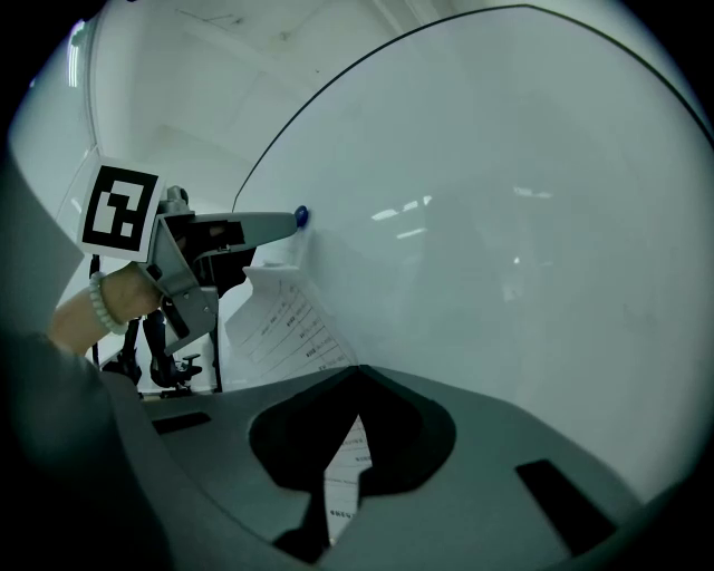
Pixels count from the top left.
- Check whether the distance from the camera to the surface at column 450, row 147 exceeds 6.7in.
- no
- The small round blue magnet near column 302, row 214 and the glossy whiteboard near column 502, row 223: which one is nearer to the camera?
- the glossy whiteboard
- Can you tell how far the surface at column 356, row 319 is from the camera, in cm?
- 12.6cm
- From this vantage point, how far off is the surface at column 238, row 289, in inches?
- 13.8in
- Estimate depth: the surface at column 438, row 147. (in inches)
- 4.0in
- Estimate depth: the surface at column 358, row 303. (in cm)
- 12.7cm
